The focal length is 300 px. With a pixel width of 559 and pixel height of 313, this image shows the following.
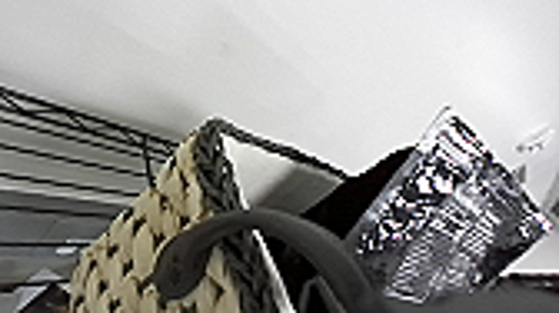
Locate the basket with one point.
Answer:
(151, 251)

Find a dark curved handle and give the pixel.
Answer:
(251,224)

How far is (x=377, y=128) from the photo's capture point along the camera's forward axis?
695mm

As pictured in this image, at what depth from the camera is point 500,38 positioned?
0.617 meters

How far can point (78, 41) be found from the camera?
32.0cm

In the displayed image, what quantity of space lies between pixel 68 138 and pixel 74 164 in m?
0.049

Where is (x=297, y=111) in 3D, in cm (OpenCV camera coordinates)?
(4.1, -9.9, 55.4)

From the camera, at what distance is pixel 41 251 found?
0.476 metres

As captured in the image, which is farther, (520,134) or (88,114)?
(520,134)

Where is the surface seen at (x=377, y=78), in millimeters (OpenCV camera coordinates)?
(194, -165, 566)

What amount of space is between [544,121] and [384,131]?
0.835 m

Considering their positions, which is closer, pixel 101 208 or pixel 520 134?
pixel 101 208

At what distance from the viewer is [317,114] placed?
0.583 m

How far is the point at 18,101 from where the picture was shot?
33.7 centimetres

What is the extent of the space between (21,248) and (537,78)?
122.7cm

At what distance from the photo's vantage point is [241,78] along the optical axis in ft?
1.465

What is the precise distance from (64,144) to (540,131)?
1557mm

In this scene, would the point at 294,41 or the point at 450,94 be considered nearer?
the point at 294,41

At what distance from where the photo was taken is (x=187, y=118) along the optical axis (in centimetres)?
46.1
